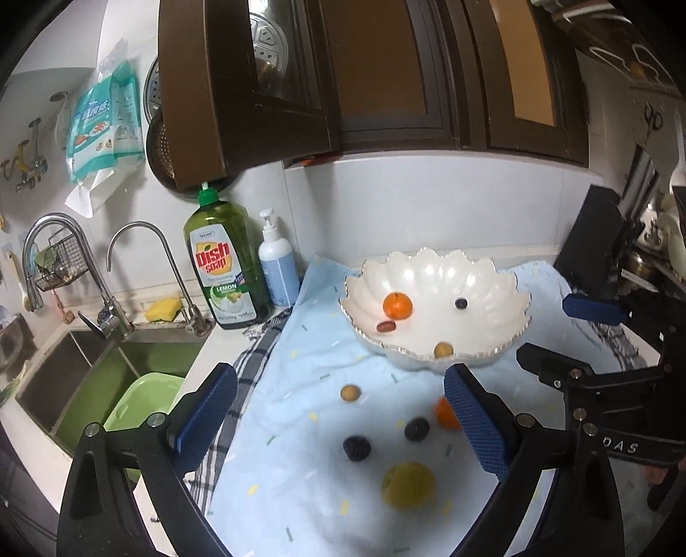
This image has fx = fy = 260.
Let's figure out how wide the pump bottle @ x=279, y=262 is. [cm] -> Approximately 5.9 cm.
Need the farther of the light blue towel and the dish soap bottle @ x=227, y=266 from the camera. -> The dish soap bottle.
Hey, which is nearer the camera, the pump bottle @ x=279, y=262 or the yellow fruit? -> The yellow fruit.
For this image, determine the depth of the green basin. [cm] -> Approximately 49.8 cm.
Can you tell how far the checked cloth is from the camera? [cm] -> Approximately 35.6 cm.
How far from the light blue towel @ x=309, y=506 is the dish soap bottle @ x=227, y=266? [cm] -> Approximately 35.3 cm.
